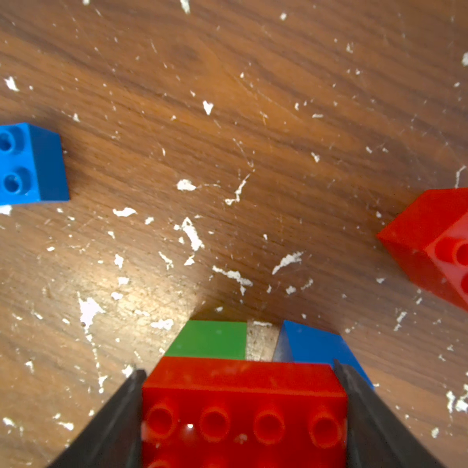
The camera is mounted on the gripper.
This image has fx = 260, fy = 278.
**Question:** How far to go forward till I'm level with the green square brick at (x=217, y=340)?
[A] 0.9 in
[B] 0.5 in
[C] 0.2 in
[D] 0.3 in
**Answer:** [A]

